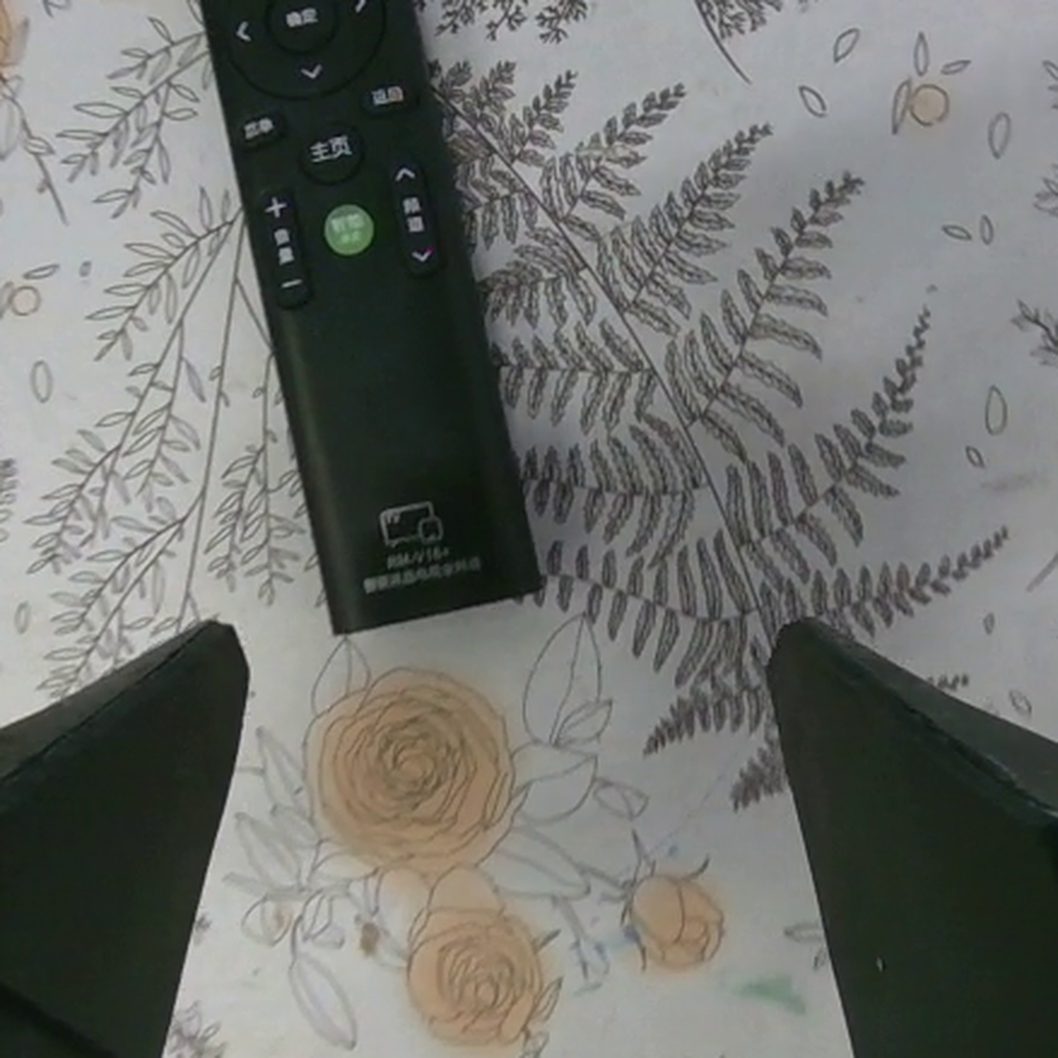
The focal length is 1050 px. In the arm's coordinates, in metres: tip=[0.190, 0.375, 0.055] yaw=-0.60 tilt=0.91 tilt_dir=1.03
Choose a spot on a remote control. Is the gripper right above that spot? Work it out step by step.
Remote control: at (341, 160)
Spot straight below the gripper: (528, 619)
Error right in the picture ~ -0.032 m
Error up in the picture ~ 0.084 m
Picture right, in the arm's axes = (cos(yaw), sin(yaw)) = (cos(-0.60), sin(-0.60)) = (0.825, -0.565)
Picture up, in the arm's axes = (-sin(yaw), cos(yaw)) = (0.565, 0.825)
Move = error right * picture right + error up * picture up = -0.032 * (0.825, -0.565) + 0.084 * (0.565, 0.825) = (0.021, 0.087) m
Goal = tip + move = (0.190, 0.375) + (0.021, 0.087) = (0.211, 0.462) m
Length of the move = sqrt(0.021**2 + 0.087**2) = 0.089 m
Lined up (within 0.02 m)? 0.089 >= 0.02, so no
